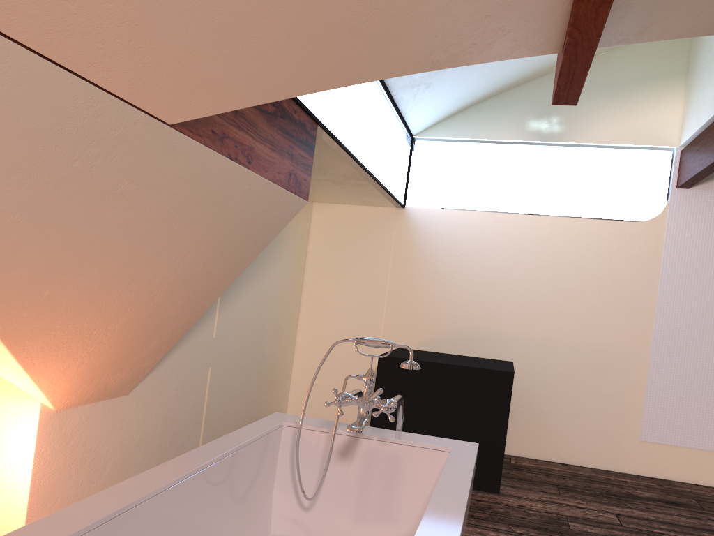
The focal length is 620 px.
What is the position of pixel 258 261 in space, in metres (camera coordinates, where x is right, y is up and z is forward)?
(-0.70, 0.22, 4.36)

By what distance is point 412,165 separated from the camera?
206 inches

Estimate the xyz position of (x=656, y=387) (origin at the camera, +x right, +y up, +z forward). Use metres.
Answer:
(2.27, -0.72, 4.69)

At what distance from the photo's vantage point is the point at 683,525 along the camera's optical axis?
3.66 meters

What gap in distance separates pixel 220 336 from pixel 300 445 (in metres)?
1.79

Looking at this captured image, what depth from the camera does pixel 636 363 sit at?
15.5ft

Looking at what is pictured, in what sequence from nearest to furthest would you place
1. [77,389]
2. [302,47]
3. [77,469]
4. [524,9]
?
[302,47]
[524,9]
[77,389]
[77,469]

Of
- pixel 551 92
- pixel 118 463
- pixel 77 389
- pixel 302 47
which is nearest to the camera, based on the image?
pixel 302 47

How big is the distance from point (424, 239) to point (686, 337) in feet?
6.97

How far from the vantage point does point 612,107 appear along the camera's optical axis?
486cm

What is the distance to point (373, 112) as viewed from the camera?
13.1 ft

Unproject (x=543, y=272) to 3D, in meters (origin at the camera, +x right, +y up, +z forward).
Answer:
(1.48, 0.16, 4.90)

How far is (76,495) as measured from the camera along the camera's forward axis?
2.75 meters

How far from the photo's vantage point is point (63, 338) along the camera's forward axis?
2.11 meters

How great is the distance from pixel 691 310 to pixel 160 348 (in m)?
3.86

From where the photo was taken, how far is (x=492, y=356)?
4.98m

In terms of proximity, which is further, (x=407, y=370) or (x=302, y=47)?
(x=407, y=370)

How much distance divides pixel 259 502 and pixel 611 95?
4261 millimetres

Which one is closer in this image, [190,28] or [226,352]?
[190,28]

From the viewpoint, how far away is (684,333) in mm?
4649

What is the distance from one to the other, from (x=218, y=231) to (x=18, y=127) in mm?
1093

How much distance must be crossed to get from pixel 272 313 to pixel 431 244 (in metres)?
1.43
